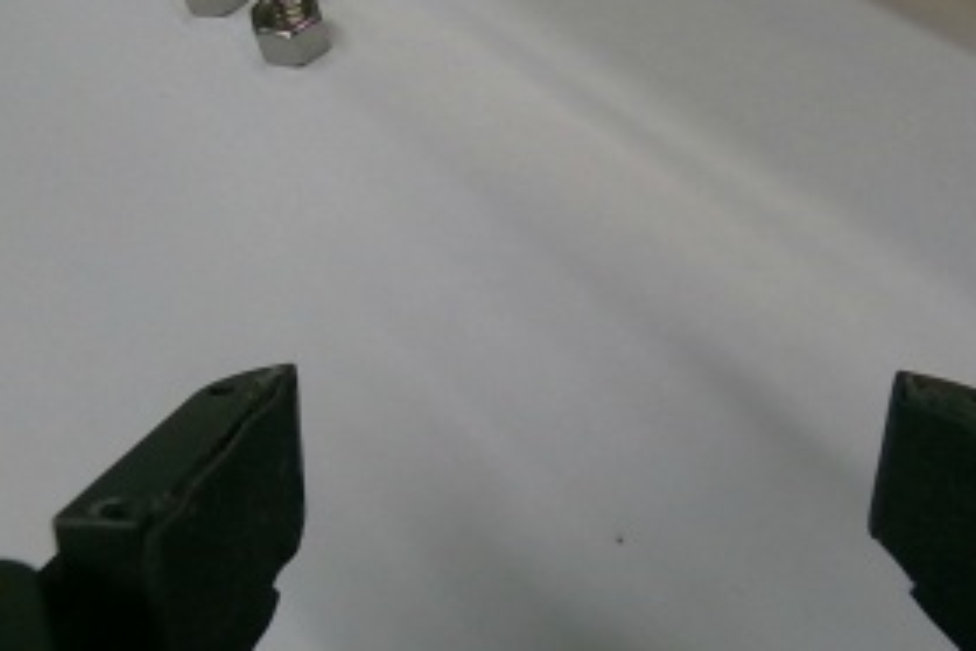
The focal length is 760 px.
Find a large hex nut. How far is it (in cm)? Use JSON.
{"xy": [288, 26], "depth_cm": 23.1}
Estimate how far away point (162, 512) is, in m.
0.064
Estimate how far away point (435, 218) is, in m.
0.204
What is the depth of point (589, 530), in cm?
16.0
